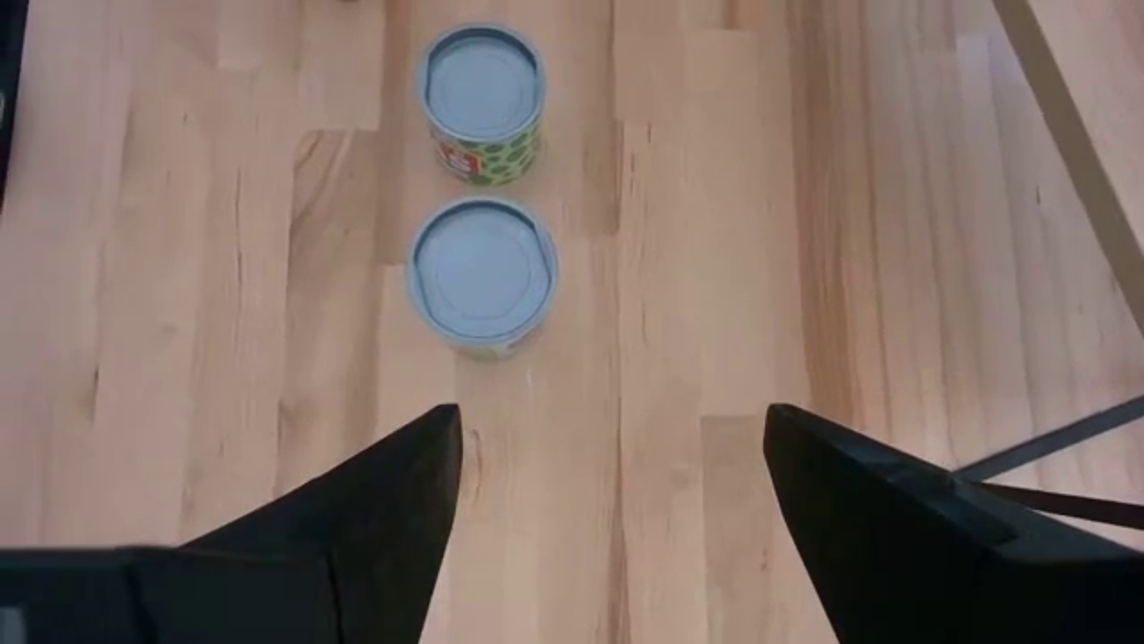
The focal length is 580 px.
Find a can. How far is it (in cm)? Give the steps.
Location: (483, 86)
Edges: (422, 104), (542, 104)
Apparent size = 542 - 422 = 120 px
True size: about 5.9 cm
Distance = focal length * true size / apparent size = 580 * 5.9 / 120 = 28.5 cm
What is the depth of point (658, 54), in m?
0.360
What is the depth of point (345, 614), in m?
0.061
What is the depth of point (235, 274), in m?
0.316
